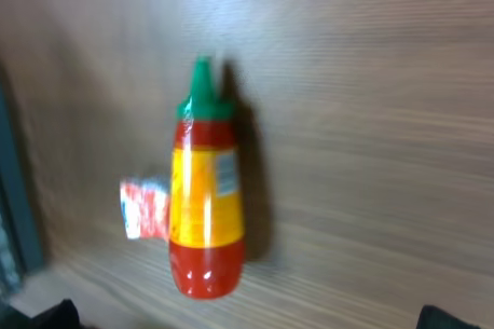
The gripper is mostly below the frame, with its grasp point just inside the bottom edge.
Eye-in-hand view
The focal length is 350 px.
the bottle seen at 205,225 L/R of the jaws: left
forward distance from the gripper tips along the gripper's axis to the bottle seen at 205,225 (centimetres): 16
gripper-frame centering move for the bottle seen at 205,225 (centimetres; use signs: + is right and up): [-3, -6]
